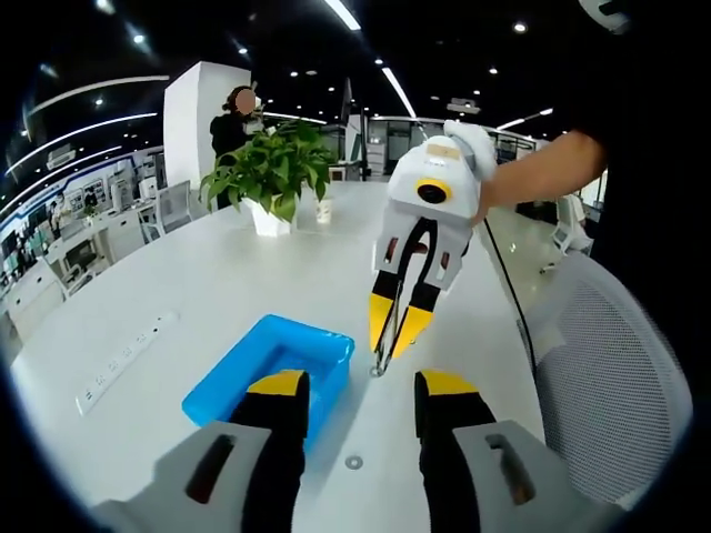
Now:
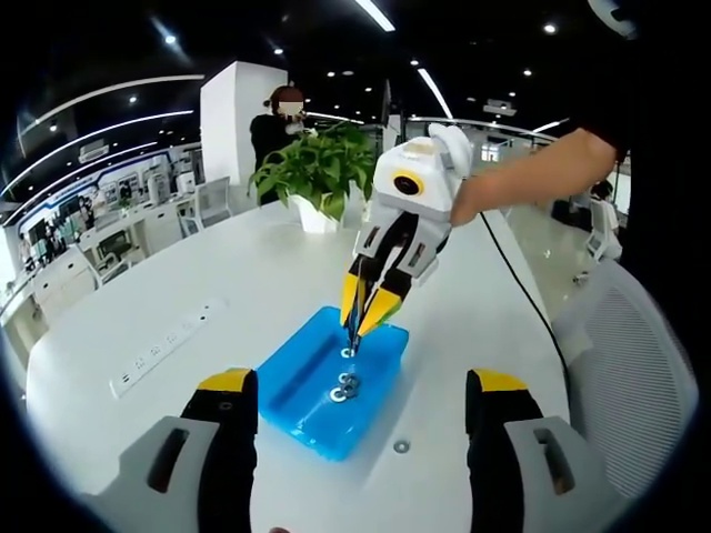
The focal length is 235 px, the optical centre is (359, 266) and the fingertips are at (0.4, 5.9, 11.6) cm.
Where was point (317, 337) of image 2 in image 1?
[261, 347]
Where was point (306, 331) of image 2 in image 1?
[247, 342]
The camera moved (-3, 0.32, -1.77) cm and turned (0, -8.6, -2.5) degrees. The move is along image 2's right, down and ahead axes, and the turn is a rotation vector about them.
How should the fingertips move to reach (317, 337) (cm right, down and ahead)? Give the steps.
Same point in image 1: (261, 347)
Lens distortion: too large to triangulate
Depth ≈ 29.7 cm
Right of the camera ≈ -5.6 cm
Down from the camera ≈ 9.3 cm
Offset = (right, down, depth) − fingertips = (-5.6, 9.3, 29.7) − (0.4, 5.9, 11.6) = (-6.0, 3.4, 18.1) cm
If I closed now, would that point be between the fingertips? no
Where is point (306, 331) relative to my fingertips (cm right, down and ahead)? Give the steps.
Same point in image 1: (247, 342)
Lens distortion: too large to triangulate
Depth ≈ 27.6 cm
Right of the camera ≈ -6.6 cm
Down from the camera ≈ 7.9 cm
Offset = (right, down, depth) − fingertips = (-6.6, 7.9, 27.6) − (0.4, 5.9, 11.6) = (-7.0, 2.0, 16.0) cm
If I closed now, would that point be between the fingertips? no
